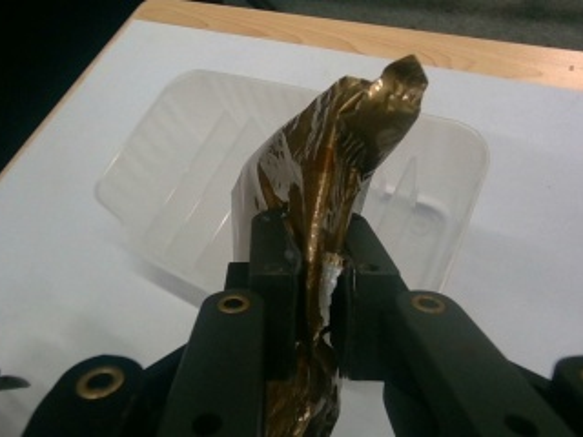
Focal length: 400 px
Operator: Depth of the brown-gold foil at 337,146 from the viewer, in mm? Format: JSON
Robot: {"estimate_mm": 89}
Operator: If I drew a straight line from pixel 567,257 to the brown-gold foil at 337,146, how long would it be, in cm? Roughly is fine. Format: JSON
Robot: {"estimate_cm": 25}
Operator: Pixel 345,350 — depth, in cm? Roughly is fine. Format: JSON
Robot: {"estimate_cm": 8}
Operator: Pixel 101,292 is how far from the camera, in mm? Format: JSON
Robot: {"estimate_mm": 347}
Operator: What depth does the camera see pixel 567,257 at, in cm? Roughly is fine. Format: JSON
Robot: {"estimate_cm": 27}
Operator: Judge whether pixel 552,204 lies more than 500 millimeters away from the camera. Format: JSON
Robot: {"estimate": false}
